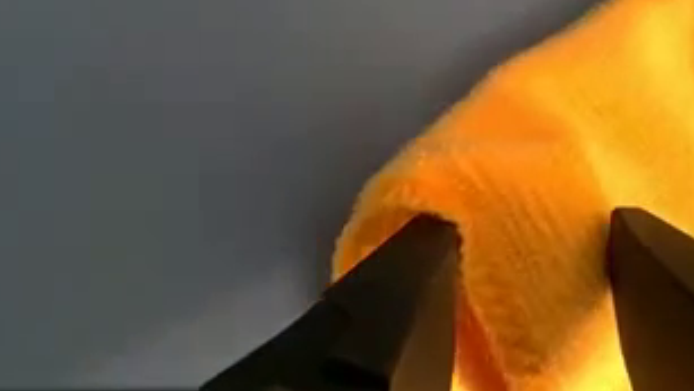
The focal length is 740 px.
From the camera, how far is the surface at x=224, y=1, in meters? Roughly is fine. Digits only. 0.10
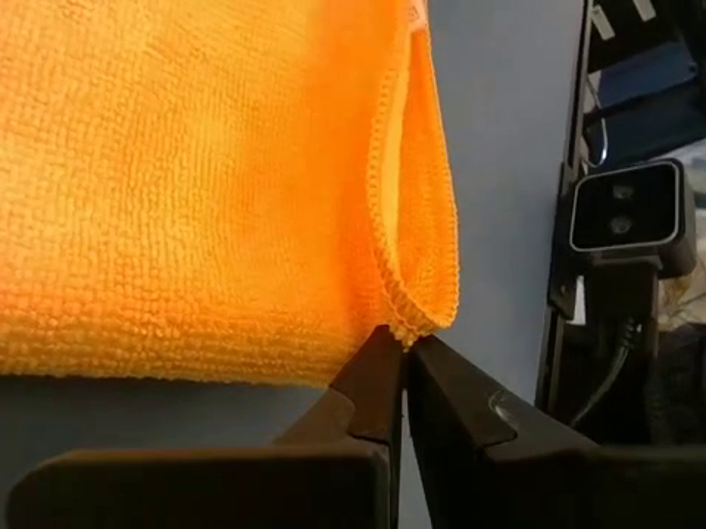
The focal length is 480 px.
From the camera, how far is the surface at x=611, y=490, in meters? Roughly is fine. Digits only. 0.04
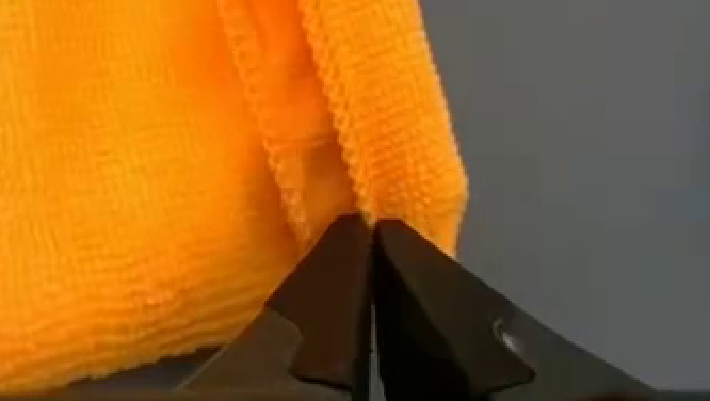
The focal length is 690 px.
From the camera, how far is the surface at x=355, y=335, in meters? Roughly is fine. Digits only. 0.07
